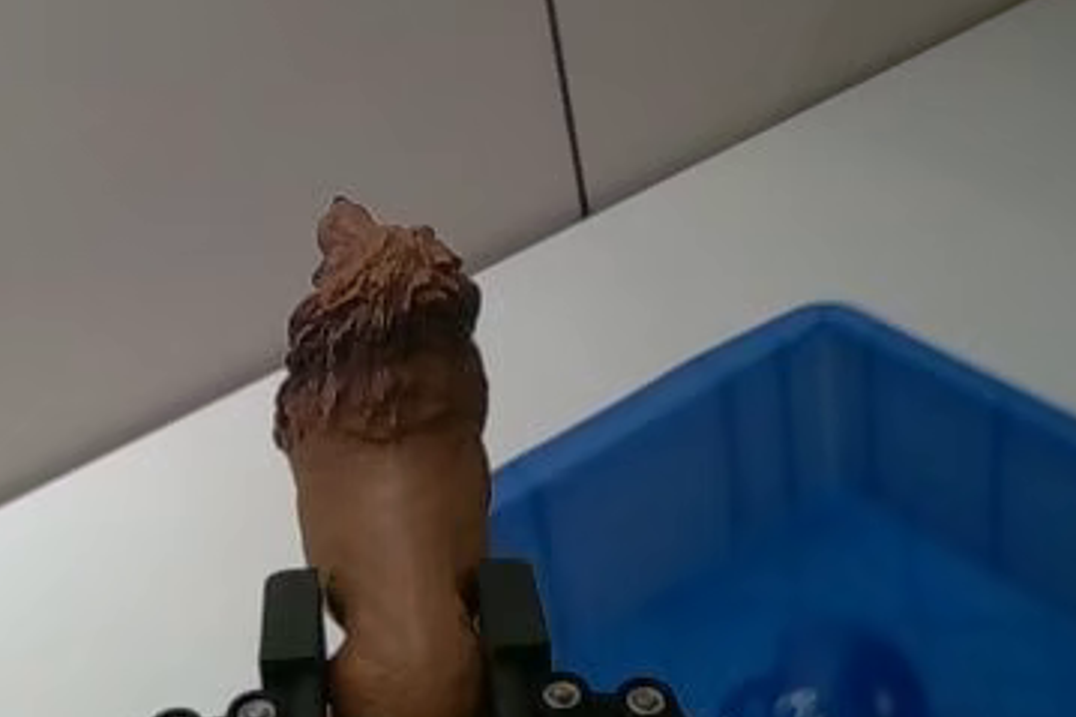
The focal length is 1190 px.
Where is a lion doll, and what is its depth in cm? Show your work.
Pixel: (388, 502)
Edge pixels: (300, 526), (486, 520)
Apparent size = sqrt((486 - 300)**2 + (526 - 520)**2) = 186 px
Actual size ~ 2.8 cm
Depth = focal length * actual size / apparent size = 1190 * 2.8 / 186 = 17.9 cm
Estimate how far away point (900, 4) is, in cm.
69.1
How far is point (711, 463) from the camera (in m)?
0.374
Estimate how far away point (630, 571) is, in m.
0.370
